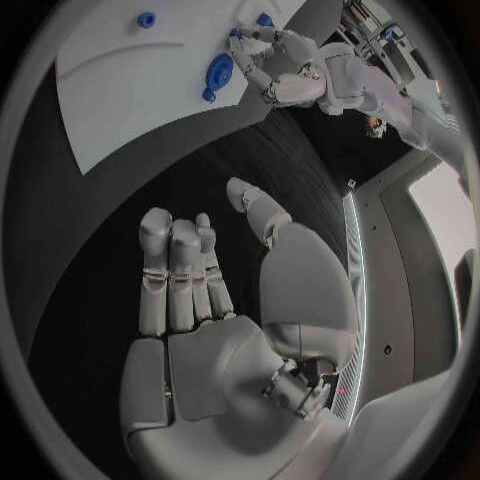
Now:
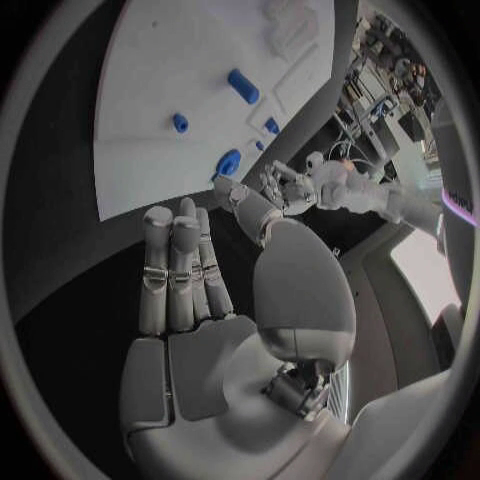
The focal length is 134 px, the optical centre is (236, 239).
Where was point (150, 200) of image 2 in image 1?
[133, 135]
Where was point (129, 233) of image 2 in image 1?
[119, 183]
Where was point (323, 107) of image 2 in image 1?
[325, 14]
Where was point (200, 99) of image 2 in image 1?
out of view
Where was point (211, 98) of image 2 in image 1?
out of view
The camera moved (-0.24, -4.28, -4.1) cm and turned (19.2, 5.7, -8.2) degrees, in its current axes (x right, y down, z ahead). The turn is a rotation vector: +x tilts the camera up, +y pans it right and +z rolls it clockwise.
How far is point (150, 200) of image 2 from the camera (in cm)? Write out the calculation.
In image 1: (133, 135)
Lens distortion: too large to triangulate
Depth by eye: about 20.2 cm
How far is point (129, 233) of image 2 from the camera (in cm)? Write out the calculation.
In image 1: (119, 183)
Lens distortion: too large to triangulate
Depth by eye: about 22.4 cm
